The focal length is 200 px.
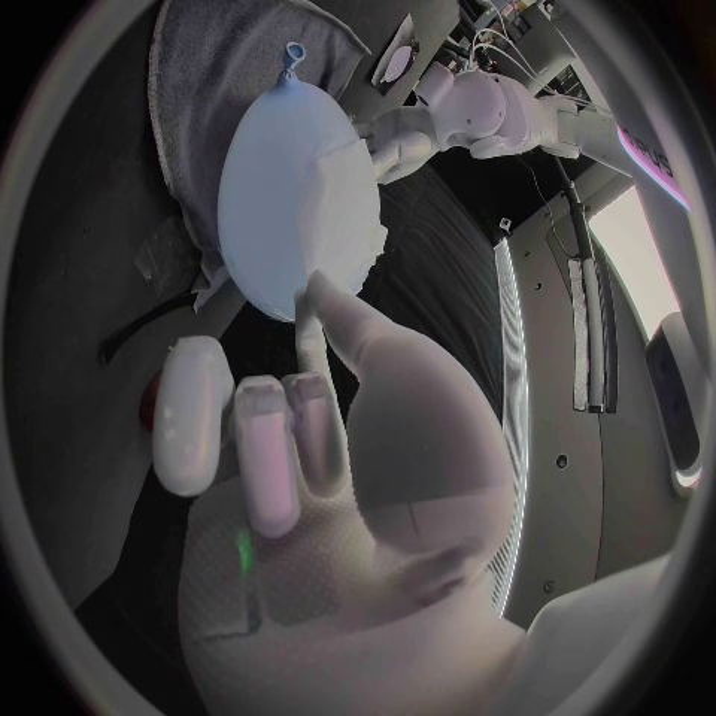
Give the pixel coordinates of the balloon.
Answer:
[269,196]

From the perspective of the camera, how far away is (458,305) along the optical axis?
130.8cm

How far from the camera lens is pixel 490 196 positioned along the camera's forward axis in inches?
67.55

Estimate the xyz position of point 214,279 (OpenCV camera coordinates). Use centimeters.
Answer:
(-16.4, -7.5, 19.8)

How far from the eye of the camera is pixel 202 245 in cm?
14.9

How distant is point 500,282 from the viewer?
177.9 centimetres

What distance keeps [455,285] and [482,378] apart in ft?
1.90

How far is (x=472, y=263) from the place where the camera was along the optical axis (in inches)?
62.21

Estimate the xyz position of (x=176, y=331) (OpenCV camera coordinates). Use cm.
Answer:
(-22.8, -2.7, 20.1)

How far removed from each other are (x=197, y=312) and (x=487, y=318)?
1.86m

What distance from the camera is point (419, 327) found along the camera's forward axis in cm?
106.4

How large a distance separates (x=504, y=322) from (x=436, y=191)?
4.032 ft

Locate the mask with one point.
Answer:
(334, 209)

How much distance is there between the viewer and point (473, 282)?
1503 millimetres

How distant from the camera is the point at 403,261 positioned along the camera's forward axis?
3.728 feet

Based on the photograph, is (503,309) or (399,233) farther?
(503,309)

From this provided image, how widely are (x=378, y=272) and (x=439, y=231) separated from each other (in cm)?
85.2

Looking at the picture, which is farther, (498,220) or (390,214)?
(498,220)
